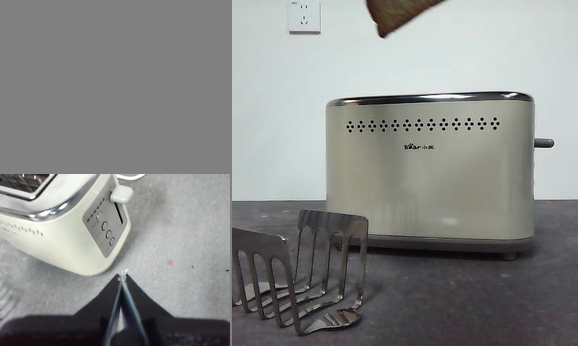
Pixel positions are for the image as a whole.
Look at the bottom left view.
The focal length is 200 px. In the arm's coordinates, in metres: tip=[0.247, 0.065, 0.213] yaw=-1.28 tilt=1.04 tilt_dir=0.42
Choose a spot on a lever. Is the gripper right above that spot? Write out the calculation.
Lever: at (121, 194)
Going straight down, the gripper lands at: (153, 340)
Offset right in the image: about -0.020 m
Offset up in the image: about 0.159 m
Image right, in the arm's axes = (cos(yaw), sin(yaw)) = (cos(-1.28), sin(-1.28)) = (0.287, -0.958)
Image up, in the arm's axes = (-sin(yaw), cos(yaw)) = (0.958, 0.287)
Move = offset right * image right + offset up * image up = -0.020 * (0.287, -0.958) + 0.159 * (0.958, 0.287) = (0.147, 0.065) m
New position = tip + move = (0.247, 0.065) + (0.147, 0.065) = (0.394, 0.130) m
Length of the move = sqrt(0.147^2 + 0.065^2) = 0.161 m
Lined up (within 0.02 m)? 0.161 >= 0.02, so no
